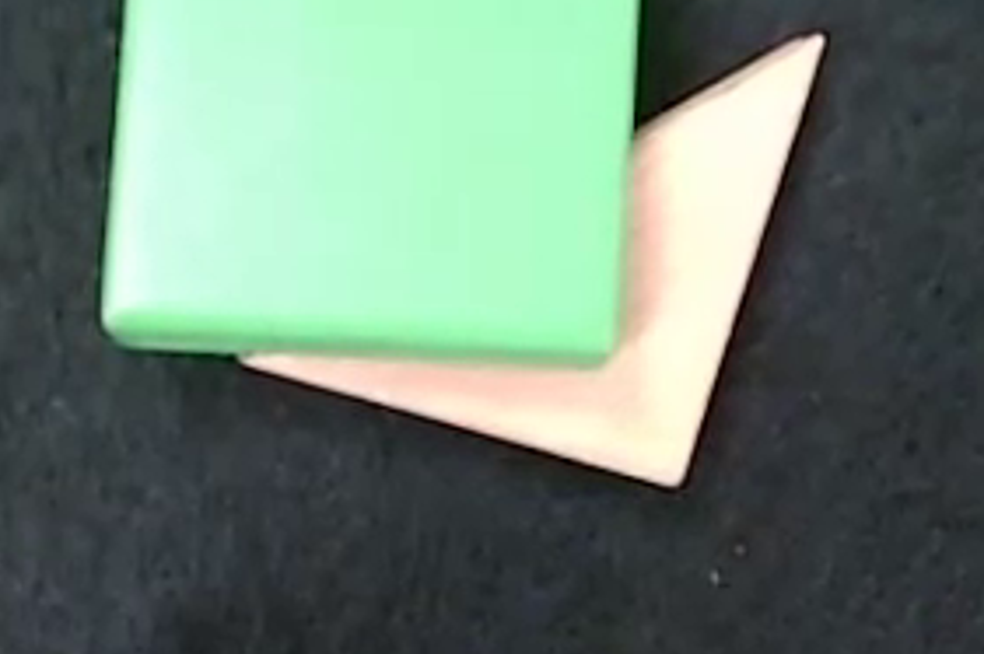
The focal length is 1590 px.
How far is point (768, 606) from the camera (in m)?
0.130
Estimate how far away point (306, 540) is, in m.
0.127
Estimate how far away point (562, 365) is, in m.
0.110
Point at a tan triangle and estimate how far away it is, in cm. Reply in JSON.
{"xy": [712, 155], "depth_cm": 11.6}
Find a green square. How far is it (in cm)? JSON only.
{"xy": [379, 50], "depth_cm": 10.7}
